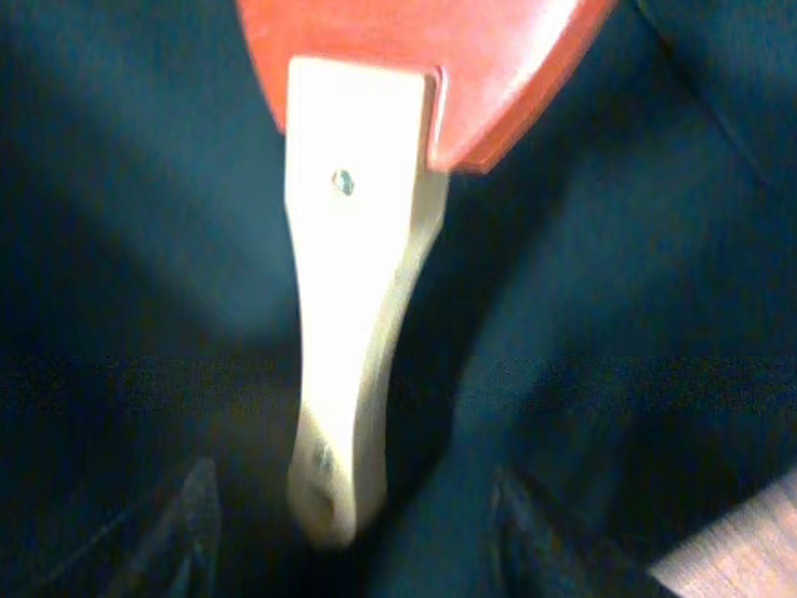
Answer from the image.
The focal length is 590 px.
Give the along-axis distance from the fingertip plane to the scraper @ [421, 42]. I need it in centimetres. 4.8 cm.
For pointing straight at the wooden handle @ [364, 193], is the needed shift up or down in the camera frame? Up.
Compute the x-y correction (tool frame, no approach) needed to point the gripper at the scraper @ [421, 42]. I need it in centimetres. Right by 1.3 cm, then up by 6.5 cm.
